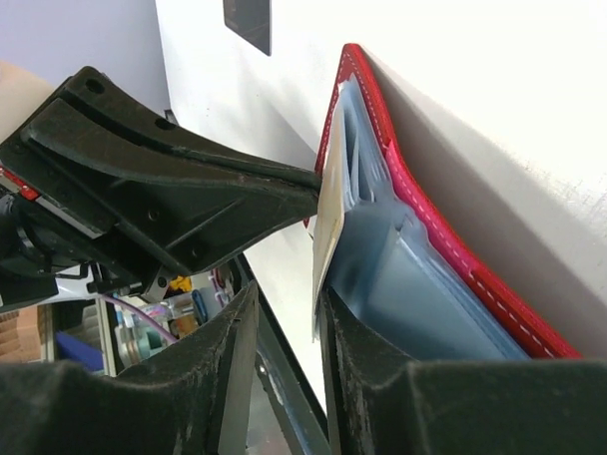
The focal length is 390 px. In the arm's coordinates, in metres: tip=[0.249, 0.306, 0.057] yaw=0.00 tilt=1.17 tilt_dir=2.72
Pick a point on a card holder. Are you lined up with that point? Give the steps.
Card holder: pixel (519, 321)
Spot straight below the gripper: (380, 268)
Offset right in the image: about 0.072 m
Offset up in the image: about 0.030 m, after correcting for the viewing angle (in raw pixels, the point is below the landing spot)
Image right, in the arm's axes = (cos(yaw), sin(yaw)) = (cos(0.00), sin(0.00)) = (1.000, 0.000)
Image up, in the arm's axes = (-sin(yaw), cos(yaw)) = (0.000, 1.000)
Move = offset right * image right + offset up * image up = 0.072 * (1.000, 0.000) + 0.030 * (0.000, 1.000) = (0.072, 0.030) m
Goal = tip + move = (0.249, 0.306) + (0.072, 0.030) = (0.321, 0.336) m
Distance to move = sqrt(0.072^2 + 0.030^2) = 0.078 m
Lined up (within 0.02 m)? 0.078 >= 0.02, so no
